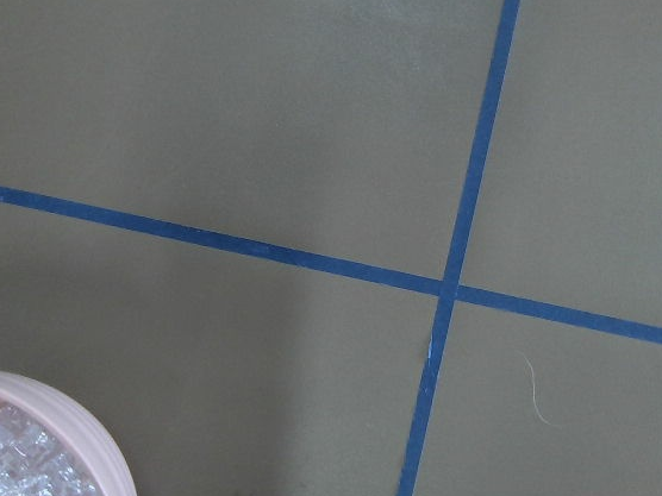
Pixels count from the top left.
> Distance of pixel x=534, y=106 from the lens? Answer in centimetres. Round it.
~35 centimetres
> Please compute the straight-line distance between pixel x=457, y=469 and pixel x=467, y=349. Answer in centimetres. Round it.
~8 centimetres
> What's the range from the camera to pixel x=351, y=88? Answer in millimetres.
~347 millimetres
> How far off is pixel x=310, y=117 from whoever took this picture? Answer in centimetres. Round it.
~35 centimetres
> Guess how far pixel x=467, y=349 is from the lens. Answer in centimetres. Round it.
~35 centimetres
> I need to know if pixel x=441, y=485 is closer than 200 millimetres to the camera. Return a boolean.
false
